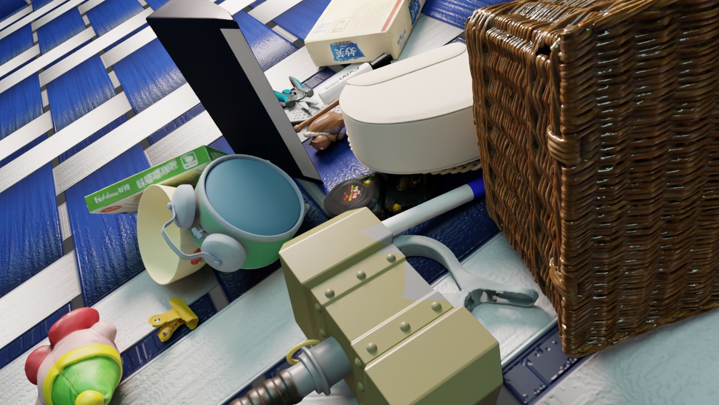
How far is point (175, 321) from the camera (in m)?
0.561
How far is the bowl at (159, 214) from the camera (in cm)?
62.9
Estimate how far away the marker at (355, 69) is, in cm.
78.4
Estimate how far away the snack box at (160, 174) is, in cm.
68.7
